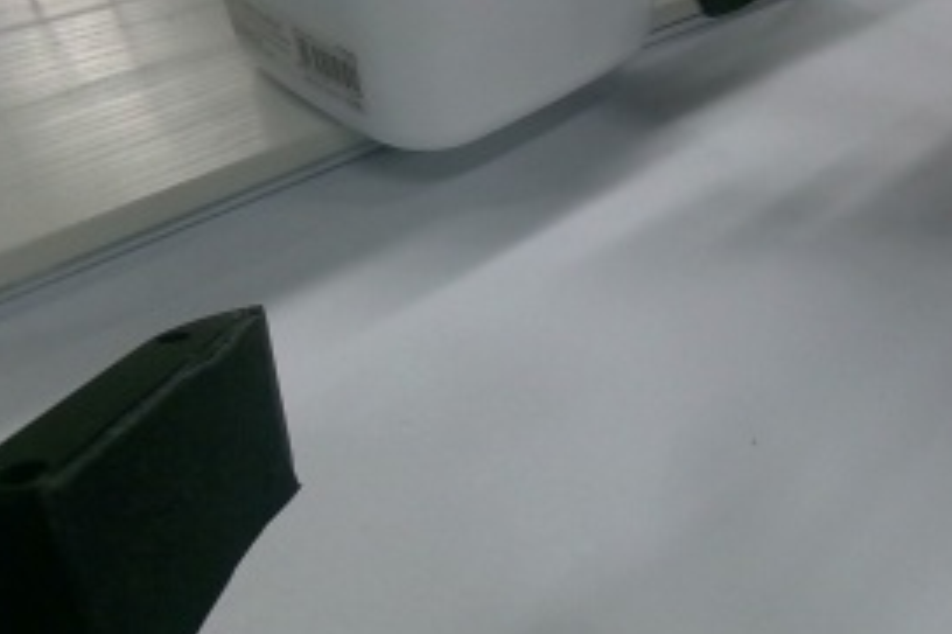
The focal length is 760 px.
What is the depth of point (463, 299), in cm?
20.7
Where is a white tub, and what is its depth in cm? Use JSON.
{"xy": [446, 29], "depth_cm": 19.7}
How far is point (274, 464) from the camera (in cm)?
8.7
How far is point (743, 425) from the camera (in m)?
0.184
